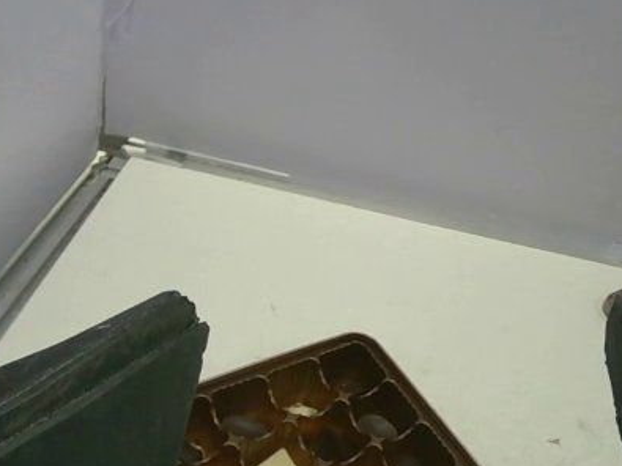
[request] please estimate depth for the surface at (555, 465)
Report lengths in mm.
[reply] Depth: 532 millimeters.
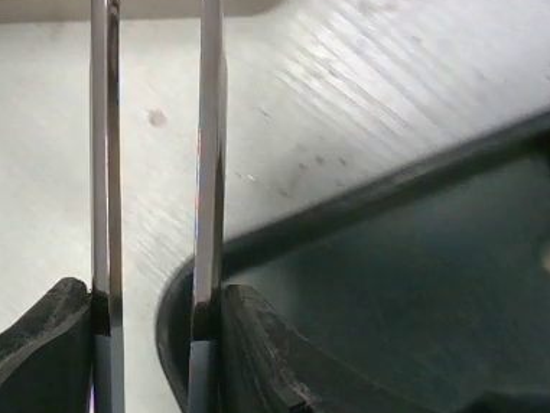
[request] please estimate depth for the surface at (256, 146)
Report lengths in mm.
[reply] Depth: 257 millimeters.
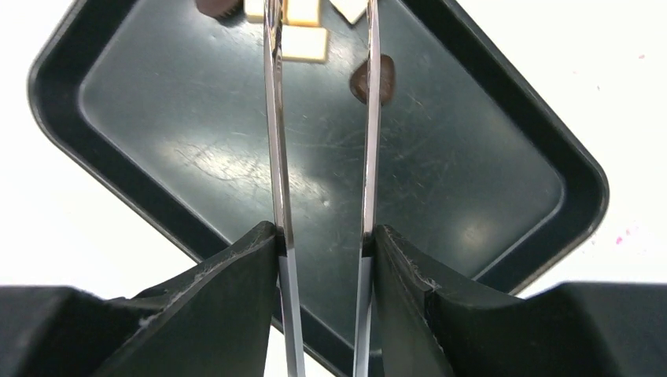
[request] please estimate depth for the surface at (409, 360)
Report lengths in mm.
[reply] Depth: 80 millimeters.
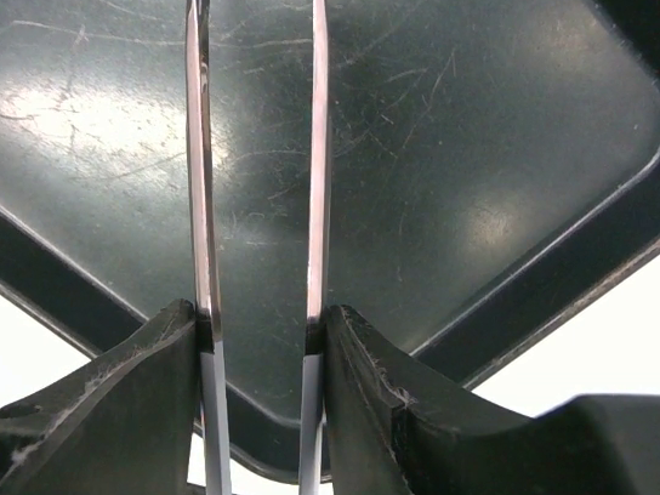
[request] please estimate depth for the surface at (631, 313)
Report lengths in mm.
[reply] Depth: 243 millimeters.
